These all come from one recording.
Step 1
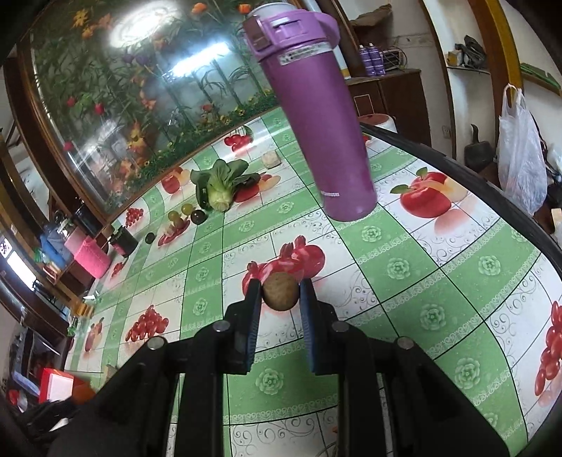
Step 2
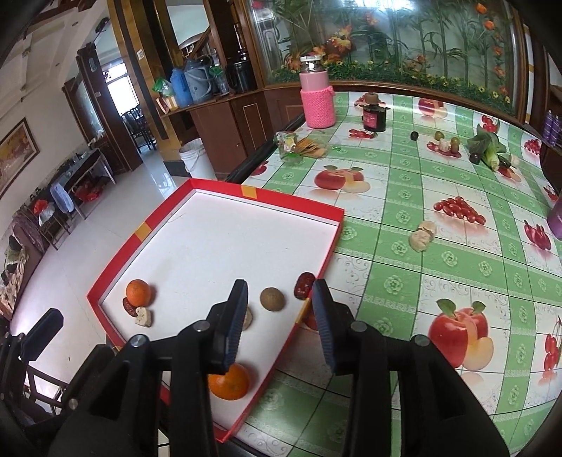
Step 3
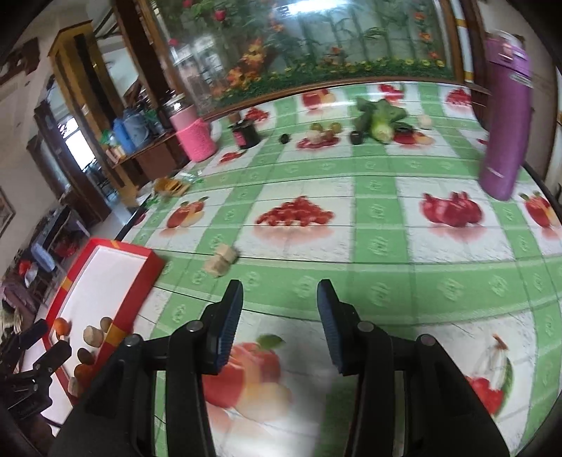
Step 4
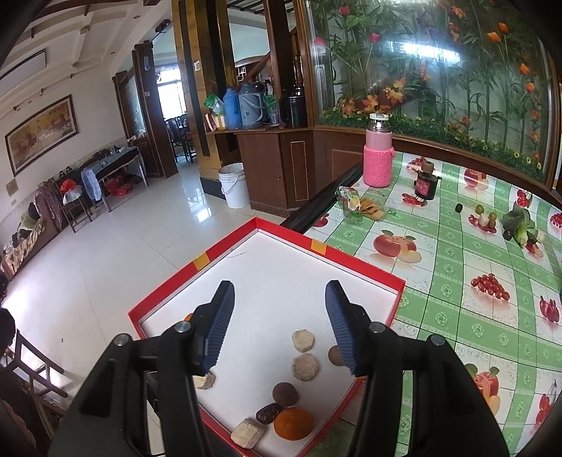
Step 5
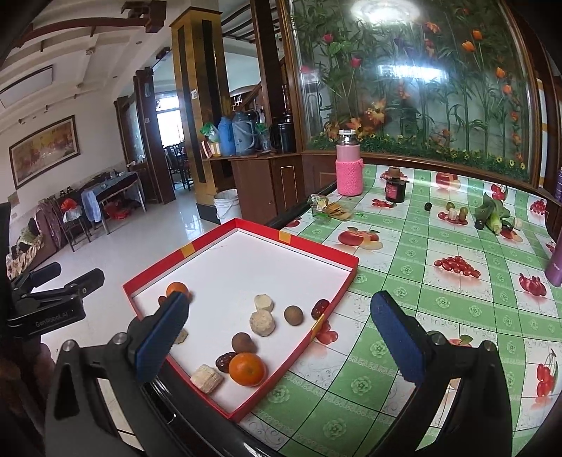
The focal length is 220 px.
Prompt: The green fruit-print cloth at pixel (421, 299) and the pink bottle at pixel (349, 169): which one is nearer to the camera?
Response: green fruit-print cloth

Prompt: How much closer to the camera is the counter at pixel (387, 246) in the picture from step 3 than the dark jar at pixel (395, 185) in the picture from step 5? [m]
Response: 0.310

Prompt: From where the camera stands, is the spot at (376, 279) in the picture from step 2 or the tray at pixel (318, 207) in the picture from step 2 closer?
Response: spot at (376, 279) in the picture from step 2

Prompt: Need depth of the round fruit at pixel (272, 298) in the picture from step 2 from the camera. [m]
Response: 0.190

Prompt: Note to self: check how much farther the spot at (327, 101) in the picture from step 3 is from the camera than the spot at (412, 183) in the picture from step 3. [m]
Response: 0.228

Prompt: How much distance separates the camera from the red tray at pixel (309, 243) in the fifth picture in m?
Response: 0.343

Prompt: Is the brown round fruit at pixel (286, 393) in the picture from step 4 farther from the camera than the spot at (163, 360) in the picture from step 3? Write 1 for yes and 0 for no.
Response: 1

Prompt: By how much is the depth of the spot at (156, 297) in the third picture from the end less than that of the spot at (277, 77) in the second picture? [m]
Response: 0.960

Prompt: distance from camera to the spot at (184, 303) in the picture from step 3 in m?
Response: 0.212

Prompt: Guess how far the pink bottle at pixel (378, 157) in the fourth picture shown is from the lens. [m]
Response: 0.458

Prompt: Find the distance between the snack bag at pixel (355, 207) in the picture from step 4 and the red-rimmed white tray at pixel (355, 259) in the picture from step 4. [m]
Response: 0.134

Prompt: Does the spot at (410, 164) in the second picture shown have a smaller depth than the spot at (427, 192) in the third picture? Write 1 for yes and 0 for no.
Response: 0

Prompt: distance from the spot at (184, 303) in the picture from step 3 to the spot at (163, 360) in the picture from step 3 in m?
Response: 0.163

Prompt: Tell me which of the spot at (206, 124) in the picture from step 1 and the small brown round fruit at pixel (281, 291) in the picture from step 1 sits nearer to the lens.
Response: small brown round fruit at pixel (281, 291) in the picture from step 1

